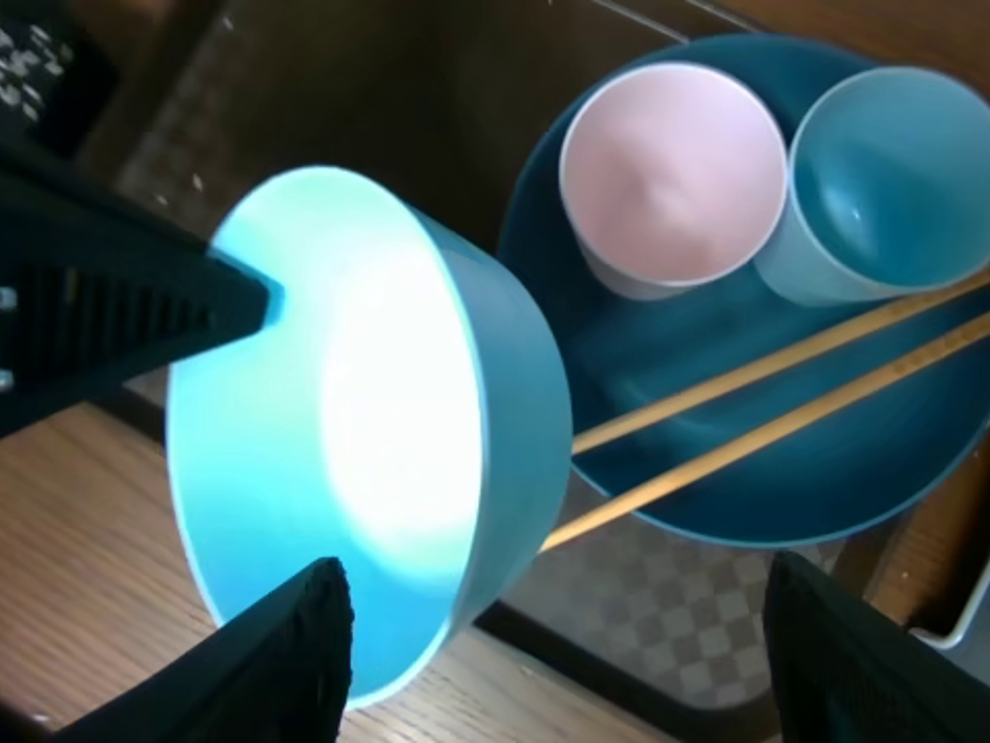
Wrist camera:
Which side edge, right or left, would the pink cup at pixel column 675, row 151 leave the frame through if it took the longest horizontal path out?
left
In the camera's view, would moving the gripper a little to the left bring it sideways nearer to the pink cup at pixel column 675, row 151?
no
